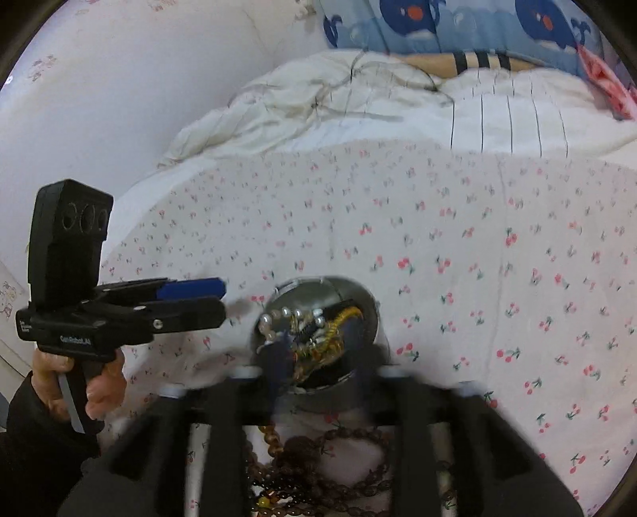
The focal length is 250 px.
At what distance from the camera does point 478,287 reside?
0.171 metres

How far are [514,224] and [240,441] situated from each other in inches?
10.23

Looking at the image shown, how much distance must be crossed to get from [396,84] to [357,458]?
2.681 ft

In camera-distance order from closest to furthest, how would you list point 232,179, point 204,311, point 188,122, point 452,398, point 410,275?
point 452,398
point 204,311
point 410,275
point 232,179
point 188,122

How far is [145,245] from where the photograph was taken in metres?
0.370

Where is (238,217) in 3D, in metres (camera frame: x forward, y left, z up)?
(0.385, 0.134, 0.082)

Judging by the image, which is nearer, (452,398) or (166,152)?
(452,398)

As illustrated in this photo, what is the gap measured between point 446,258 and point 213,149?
0.638 m

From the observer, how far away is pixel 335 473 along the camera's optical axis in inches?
4.75

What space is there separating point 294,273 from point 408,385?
192mm

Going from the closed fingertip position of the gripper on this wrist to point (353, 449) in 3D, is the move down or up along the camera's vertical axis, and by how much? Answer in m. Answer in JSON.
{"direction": "down", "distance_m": 0.089}

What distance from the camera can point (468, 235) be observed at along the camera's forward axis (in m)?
0.198

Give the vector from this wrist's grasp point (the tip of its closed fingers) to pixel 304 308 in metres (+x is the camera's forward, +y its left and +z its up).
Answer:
(0.053, 0.012, 0.005)

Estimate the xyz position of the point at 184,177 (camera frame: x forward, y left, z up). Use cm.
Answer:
(48.1, 31.5, 20.9)

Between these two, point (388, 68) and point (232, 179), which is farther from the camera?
point (388, 68)

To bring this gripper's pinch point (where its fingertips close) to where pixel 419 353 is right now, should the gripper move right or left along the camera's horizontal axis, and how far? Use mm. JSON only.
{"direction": "right", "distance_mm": 73}

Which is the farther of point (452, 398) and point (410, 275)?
point (410, 275)

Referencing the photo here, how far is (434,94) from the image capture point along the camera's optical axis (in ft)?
1.445

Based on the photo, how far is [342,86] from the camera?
21.75 inches

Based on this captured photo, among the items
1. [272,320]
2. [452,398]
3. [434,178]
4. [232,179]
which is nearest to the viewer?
[452,398]

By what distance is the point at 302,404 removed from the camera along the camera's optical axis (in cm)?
16.7

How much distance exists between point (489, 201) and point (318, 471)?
11.20 inches

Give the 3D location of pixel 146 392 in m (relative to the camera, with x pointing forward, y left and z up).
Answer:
(0.221, 0.218, -0.158)

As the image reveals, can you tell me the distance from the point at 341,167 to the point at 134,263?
15.83 inches

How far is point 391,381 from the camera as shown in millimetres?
80

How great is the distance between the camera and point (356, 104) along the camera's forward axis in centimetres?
53.4

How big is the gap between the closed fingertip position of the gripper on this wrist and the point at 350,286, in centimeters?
6.1
